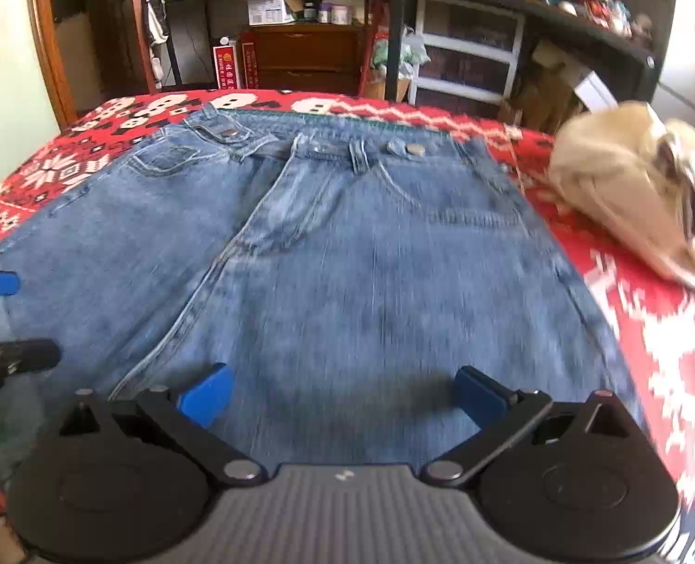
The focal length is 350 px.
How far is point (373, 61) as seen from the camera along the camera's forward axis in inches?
45.29

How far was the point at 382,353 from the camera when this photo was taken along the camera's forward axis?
0.535 ft

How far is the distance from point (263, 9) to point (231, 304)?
5.122 ft

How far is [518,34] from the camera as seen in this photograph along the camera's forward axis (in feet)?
3.428

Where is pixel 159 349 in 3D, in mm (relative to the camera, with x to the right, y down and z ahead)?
(-94, 33, 151)

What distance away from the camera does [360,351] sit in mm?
164

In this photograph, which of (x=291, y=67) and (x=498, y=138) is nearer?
(x=498, y=138)

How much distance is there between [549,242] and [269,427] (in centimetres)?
22.3

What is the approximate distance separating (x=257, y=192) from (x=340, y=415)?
17.2 centimetres

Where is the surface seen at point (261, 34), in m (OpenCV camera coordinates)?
(-0.371, -1.084, 1.187)

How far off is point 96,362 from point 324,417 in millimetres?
132

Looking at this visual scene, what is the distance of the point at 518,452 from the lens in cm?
5.5

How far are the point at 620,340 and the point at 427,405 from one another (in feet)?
0.497

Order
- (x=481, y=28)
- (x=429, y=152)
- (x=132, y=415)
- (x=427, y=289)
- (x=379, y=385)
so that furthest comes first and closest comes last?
(x=481, y=28)
(x=429, y=152)
(x=427, y=289)
(x=379, y=385)
(x=132, y=415)

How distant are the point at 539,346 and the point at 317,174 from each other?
0.192 m

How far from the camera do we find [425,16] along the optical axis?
112.8 cm

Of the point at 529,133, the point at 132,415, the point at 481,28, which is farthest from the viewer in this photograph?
the point at 481,28

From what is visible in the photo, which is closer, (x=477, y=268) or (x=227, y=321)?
(x=227, y=321)

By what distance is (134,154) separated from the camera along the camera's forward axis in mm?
293

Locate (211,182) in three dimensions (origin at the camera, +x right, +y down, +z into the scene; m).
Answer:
(-0.110, -0.081, 0.255)

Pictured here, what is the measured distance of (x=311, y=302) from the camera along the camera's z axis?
0.591 feet

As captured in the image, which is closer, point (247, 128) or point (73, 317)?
point (73, 317)

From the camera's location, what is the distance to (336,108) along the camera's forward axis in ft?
1.307
